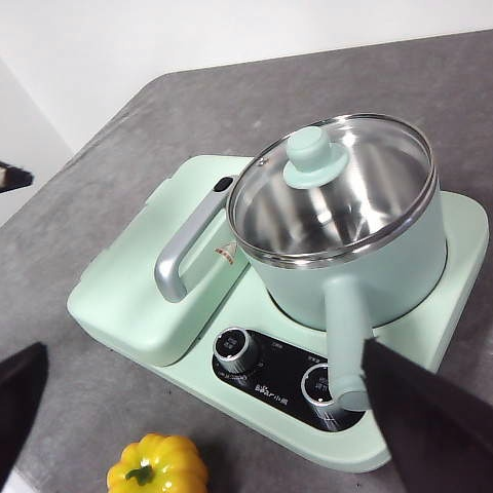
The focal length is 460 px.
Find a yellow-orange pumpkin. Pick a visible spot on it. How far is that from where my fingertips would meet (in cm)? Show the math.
Where the fingertips would meet: at (208, 356), depth ~ 12.3 cm
Yellow-orange pumpkin: at (157, 464), depth ~ 36.1 cm
Forward = object depth - fingertip depth = 36.1 - 12.3 = 23.8 cm
Right of the fingertips ~ -3.7 cm
Down from the fingertips ~ 14.1 cm
Total distance = sqrt(forward**2 + right**2 + down**2) = sqrt(23.8**2 + (-3.7)**2 + 14.1**2) = 27.9 cm
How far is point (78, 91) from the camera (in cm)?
135.0
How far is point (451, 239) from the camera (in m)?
0.376
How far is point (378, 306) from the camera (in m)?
0.337
